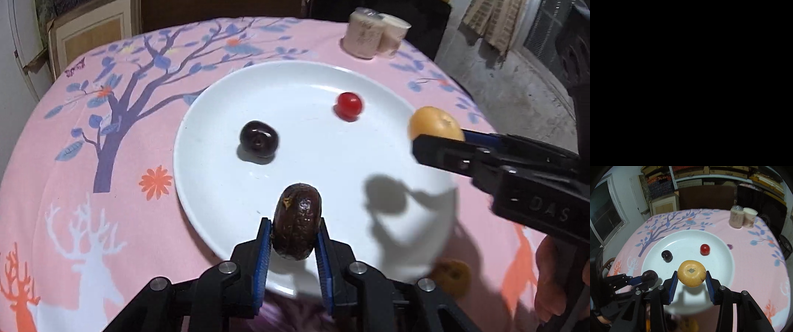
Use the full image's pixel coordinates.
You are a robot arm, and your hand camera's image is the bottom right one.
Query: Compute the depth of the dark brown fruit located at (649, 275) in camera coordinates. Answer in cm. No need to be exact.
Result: Roughly 15 cm from the viewpoint.
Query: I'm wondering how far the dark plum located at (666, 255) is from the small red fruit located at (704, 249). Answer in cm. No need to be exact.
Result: About 11 cm, straight-line.
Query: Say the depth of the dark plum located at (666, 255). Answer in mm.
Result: Close to 220 mm.
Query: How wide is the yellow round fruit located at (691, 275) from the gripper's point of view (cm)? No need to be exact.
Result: It measures about 4 cm.
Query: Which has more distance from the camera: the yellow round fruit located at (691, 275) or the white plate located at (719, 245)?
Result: Farther: the white plate
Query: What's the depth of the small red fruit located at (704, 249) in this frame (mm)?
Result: The camera is 216 mm from the small red fruit located at (704, 249).
